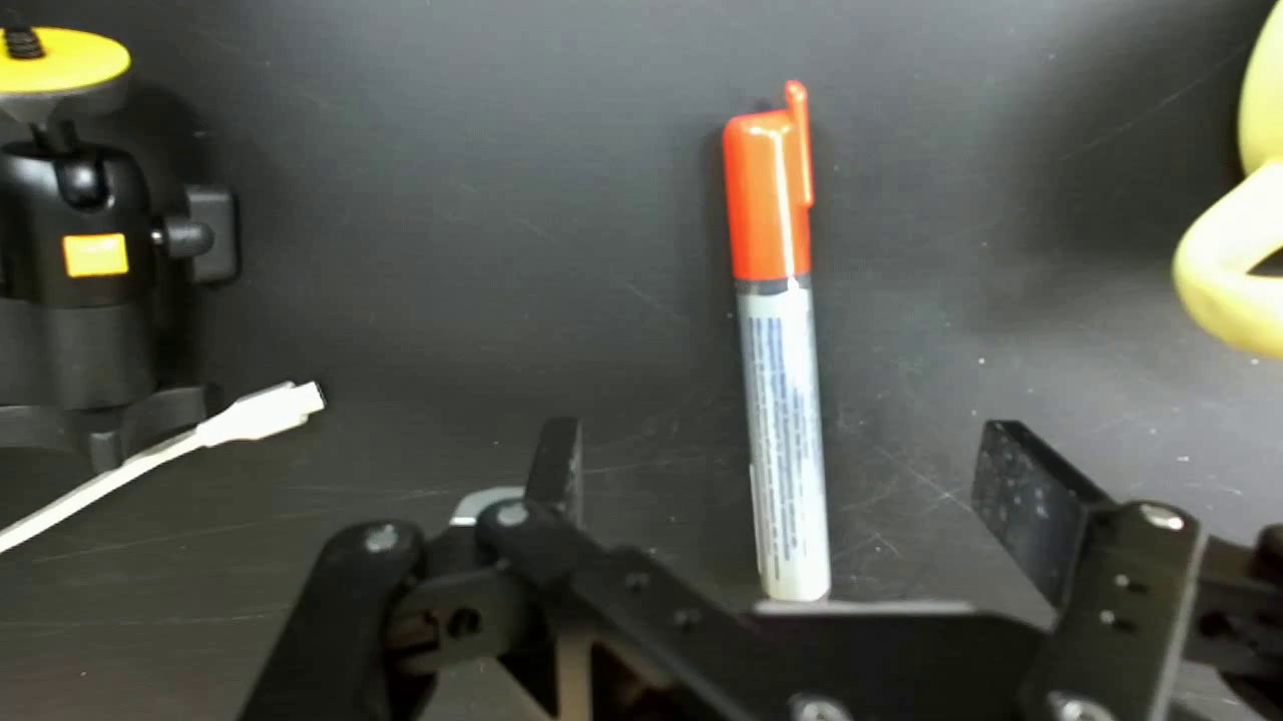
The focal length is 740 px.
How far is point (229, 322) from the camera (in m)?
0.199
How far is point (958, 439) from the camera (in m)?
0.196
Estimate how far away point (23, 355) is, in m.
0.164
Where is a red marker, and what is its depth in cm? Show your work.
Pixel: (780, 382)
Edges: (740, 345), (815, 340)
Size in the image = sqrt((815 - 740)**2 + (345 - 340)**2) = 75 px
True size ~ 1.8 cm
Distance = focal length * true size / size in the image = 740 * 1.8 / 75 = 17.8 cm
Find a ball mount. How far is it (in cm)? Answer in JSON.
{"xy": [101, 344], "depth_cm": 16.8}
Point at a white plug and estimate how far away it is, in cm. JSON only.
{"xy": [261, 414], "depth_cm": 19.9}
